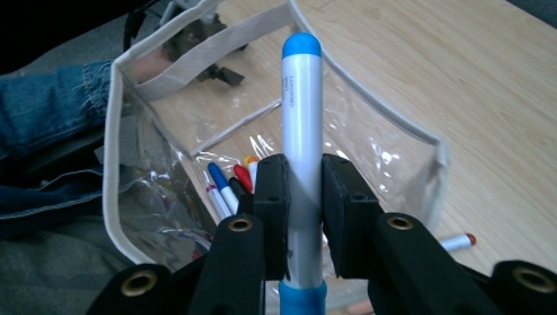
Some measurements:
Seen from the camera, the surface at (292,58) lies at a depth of 11 cm.
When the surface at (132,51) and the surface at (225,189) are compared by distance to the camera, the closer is the surface at (132,51).
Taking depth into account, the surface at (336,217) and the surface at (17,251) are 38 cm apart.
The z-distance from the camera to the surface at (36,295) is 28 cm.
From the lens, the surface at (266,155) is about 41 cm away.
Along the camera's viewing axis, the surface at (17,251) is 31 cm out.
